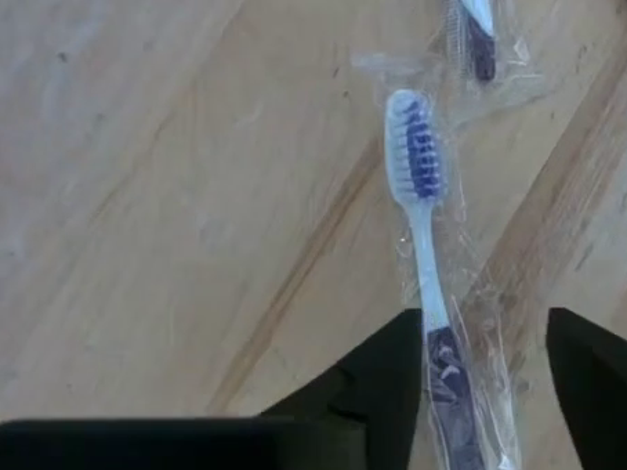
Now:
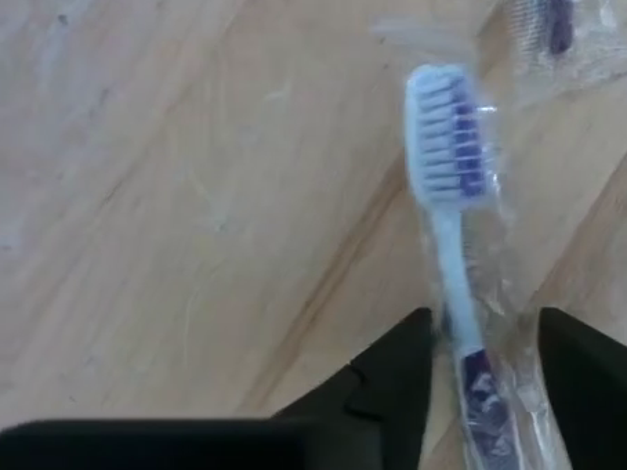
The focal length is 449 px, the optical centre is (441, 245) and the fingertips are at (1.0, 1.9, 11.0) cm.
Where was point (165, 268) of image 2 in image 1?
[153, 267]
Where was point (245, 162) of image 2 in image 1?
[221, 175]
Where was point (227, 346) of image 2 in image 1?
[207, 335]
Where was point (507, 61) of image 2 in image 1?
[444, 88]
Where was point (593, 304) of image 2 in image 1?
[523, 289]
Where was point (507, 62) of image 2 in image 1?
[444, 89]
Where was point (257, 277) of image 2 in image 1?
[234, 273]
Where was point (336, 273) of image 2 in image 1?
[303, 267]
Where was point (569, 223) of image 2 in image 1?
[501, 221]
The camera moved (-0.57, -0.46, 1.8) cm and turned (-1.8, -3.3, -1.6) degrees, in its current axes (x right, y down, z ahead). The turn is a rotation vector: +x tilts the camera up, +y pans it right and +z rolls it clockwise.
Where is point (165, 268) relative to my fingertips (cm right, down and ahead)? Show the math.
In image 1: (153, 267)
Lens distortion: small
Corrected for the turn = (153, 267) rotated by (1.8, 3.3, 1.6) degrees = (188, 245)
Shift in x = 188 - 165 = 23 px
Pixels from centre = 188 - 441 = -253 px
Depth = (focal length * move right - pixels from centre * move ahead) / shift = (449 * (-0.57) - (-253) * 1.8) / 23 = (-255.93 - (-455.4)) / 23 = 199.47 / 23 = 8.7 cm
Right of the camera = (x - centre x) * depth / focal length = (165 - 441) * 8.7 / 449 = -5.3 cm
Down from the camera = (y - centre y) * depth / focal length = (268 - 245) * 8.7 / 449 = 0.4 cm
Offset = (right, down, depth) - fingertips = (-5.3, 0.4, 8.7) - (1.0, 1.9, 11.0) = (-6.3, -1.5, -2.3) cm
Would closing now pinch that exact spot? no
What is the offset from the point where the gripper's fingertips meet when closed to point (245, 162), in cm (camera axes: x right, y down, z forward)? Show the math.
In image 1: (221, 175)
Lens distortion: small
Corrected for the turn = (221, 175) rotated by (1.8, 3.3, 1.6) degrees = (253, 157)
Shift in x = 253 - 245 = 8 px, too small to triangulate
Depth by eye ~ 9.0 cm
Right of the camera = (x - centre x) * depth / focal length = (245 - 441) * 9.0 / 449 = -3.9 cm
Down from the camera = (y - centre y) * depth / focal length = (162 - 245) * 9.0 / 449 = -1.7 cm
Offset = (right, down, depth) - fingertips = (-3.9, -1.7, 9.0) - (1.0, 1.9, 11.0) = (-4.9, -3.6, -2.0) cm
Would closing now pinch that exact spot? no
